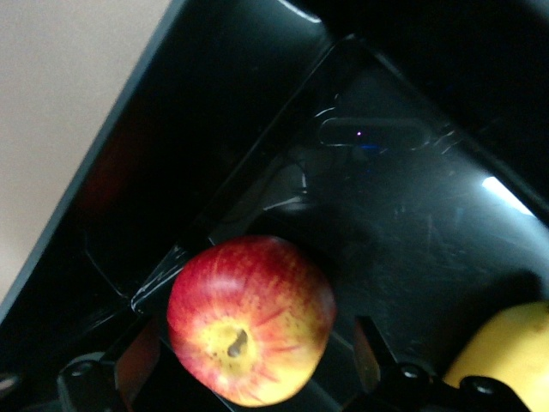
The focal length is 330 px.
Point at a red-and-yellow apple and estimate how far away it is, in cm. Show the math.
Pixel: (248, 318)
Edges: (184, 269), (317, 364)
Size in pixels = √((317 − 184)² + (364 − 269)²) = 163 px
Actual size ≈ 6.7 cm
Distance = focal length × actual size ÷ size in pixels = 330 × 6.7 ÷ 163 = 13.6 cm
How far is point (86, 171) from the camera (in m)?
0.09
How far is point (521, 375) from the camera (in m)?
0.13
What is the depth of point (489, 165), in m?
0.15
